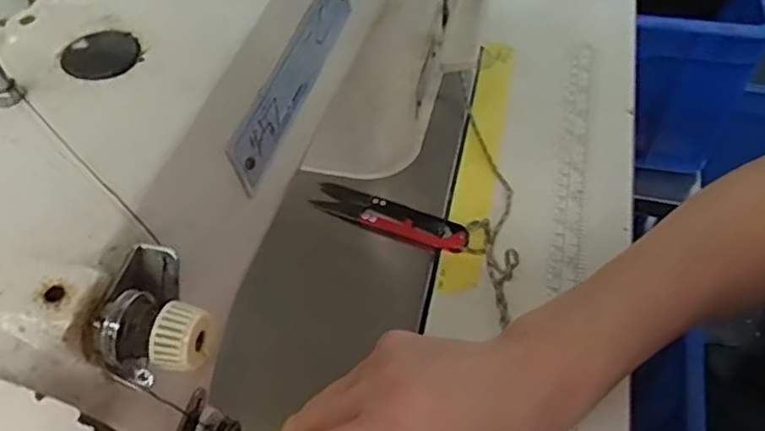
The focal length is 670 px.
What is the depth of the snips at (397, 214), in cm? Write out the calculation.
Edge pixels: (309, 200), (462, 251)
Physical span ~ 10.2 cm
Apparent span = sqrt((462 - 309)**2 + (251 - 200)**2) = 161 px
Depth = focal length * physical span / apparent span = 670 * 10.2 / 161 = 42.4 cm
